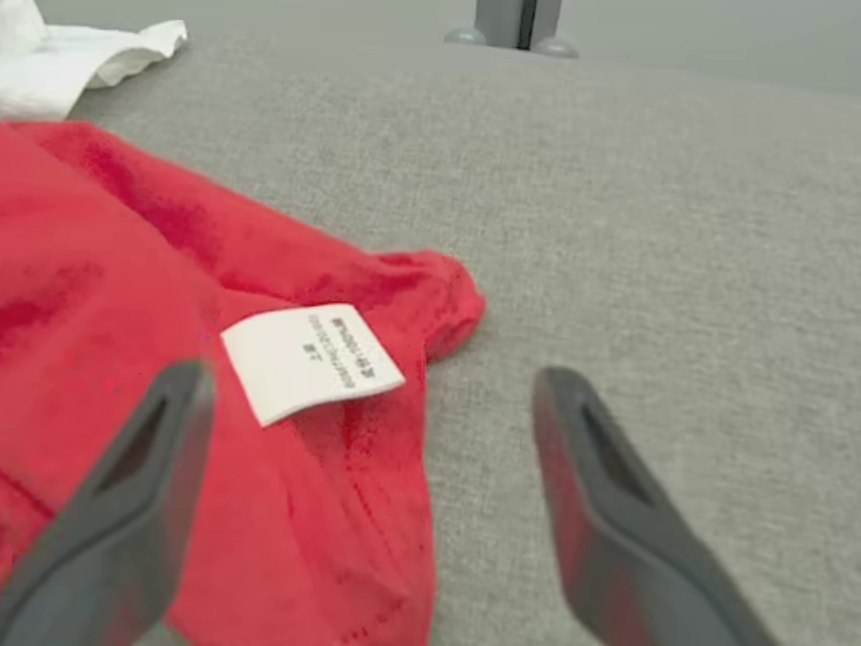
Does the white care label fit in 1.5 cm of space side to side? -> no
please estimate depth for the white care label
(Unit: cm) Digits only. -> 16.3
